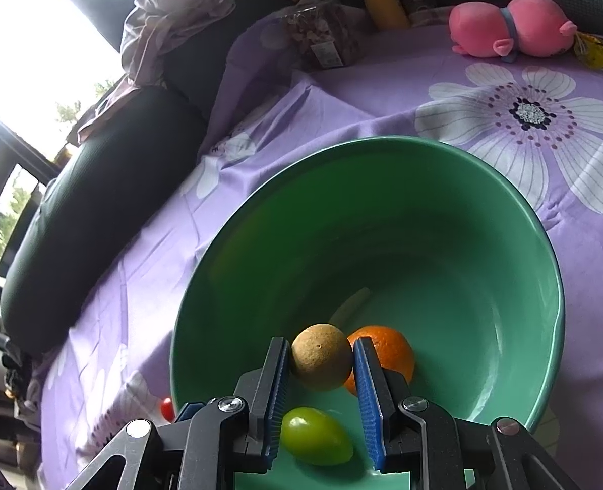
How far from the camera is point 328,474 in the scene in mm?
140

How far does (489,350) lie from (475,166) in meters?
0.096

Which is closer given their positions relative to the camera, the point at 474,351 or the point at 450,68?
the point at 474,351

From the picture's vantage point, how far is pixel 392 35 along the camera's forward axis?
449 millimetres

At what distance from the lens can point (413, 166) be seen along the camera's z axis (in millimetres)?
164

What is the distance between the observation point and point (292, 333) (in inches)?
8.73

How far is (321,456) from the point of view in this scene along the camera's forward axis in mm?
141

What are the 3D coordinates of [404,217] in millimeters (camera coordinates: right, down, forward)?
(67, -19, 195)

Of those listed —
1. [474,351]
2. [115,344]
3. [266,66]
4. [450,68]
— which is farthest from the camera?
[266,66]

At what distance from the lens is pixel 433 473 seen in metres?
0.047

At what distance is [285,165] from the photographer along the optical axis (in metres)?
0.314

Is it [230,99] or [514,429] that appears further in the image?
[230,99]

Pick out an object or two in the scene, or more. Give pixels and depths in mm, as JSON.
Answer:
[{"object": "smooth green fruit", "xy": [315, 435], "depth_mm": 146}]

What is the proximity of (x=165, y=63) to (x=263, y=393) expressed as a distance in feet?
2.061

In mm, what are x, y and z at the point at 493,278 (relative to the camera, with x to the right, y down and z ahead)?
(103, 16, 144)

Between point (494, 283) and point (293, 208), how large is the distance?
0.136m

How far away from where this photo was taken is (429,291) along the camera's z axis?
0.593 feet

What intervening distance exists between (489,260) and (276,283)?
0.147 metres
